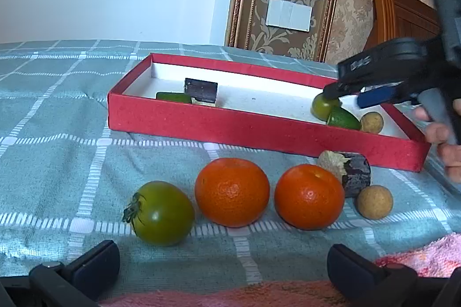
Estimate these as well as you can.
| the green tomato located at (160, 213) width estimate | 0.032 meters |
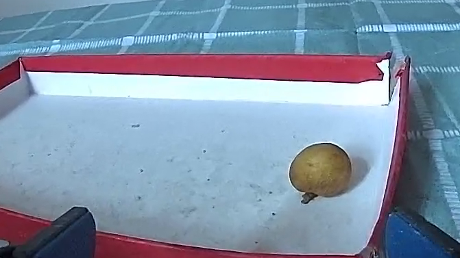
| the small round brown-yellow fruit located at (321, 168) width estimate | 0.031 meters |
